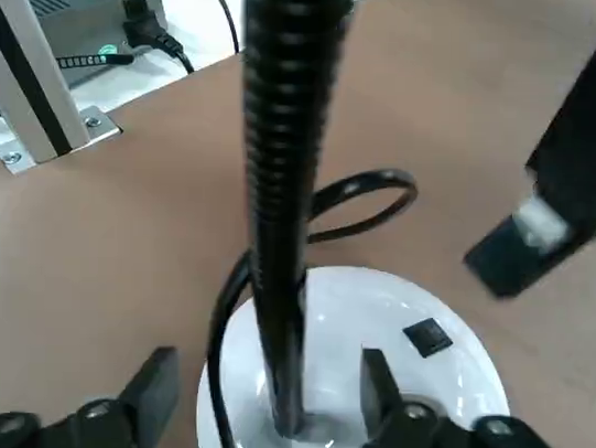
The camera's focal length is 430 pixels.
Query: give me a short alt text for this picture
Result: A black pole rises from a round white base on a brown surface, with dark gripper fingers at the bottom edge.
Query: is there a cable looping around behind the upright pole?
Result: yes, a black one
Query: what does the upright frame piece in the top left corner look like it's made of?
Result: metal, probably aluminum
Query: how far between the metal post at pixel (6,64) and the spot at pixel (84,4)
Answer in meters.
Result: 0.148
